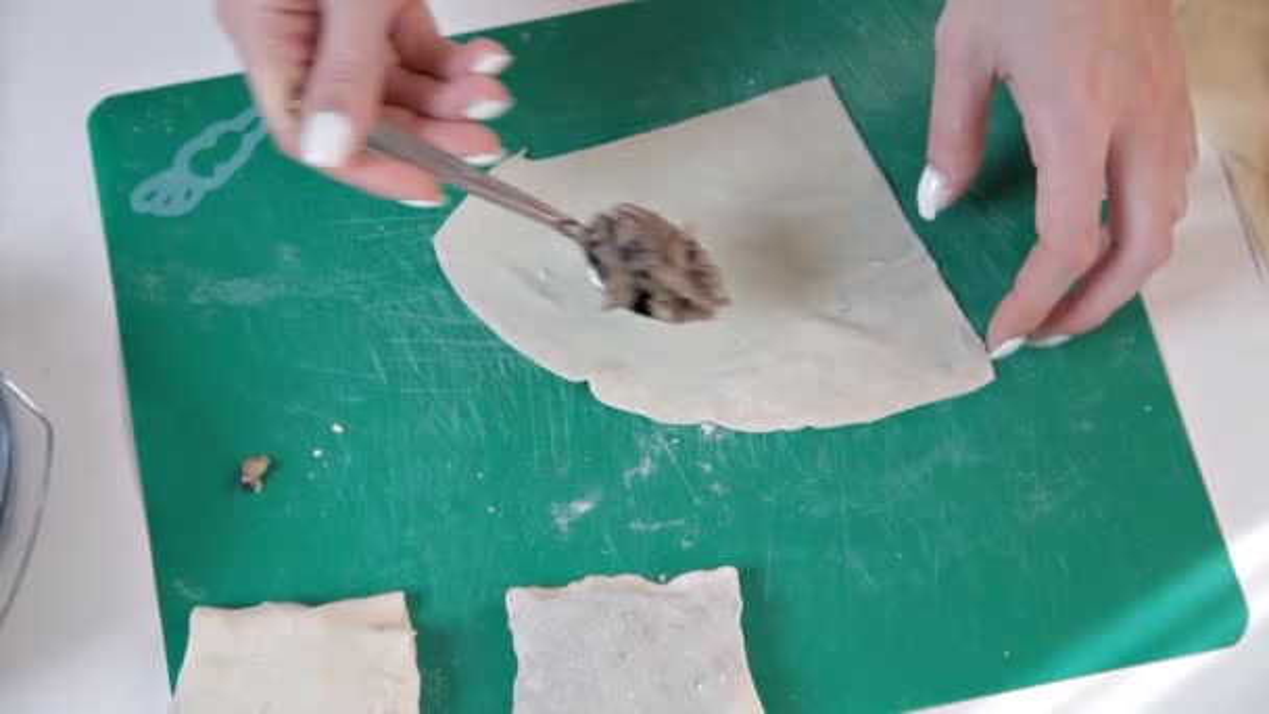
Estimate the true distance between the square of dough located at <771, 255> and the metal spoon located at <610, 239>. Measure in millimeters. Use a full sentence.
The square of dough located at <771, 255> and the metal spoon located at <610, 239> sit about 63 millimeters from each other.
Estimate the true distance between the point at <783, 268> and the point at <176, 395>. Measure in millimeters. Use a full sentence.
The point at <783, 268> and the point at <176, 395> sit about 198 millimeters from each other.
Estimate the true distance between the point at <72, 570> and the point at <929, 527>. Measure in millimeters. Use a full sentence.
The point at <72, 570> and the point at <929, 527> sit about 263 millimeters from each other.
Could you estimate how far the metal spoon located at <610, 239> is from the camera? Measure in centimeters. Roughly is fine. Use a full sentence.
The camera is separated from the metal spoon located at <610, 239> by 57 centimeters.
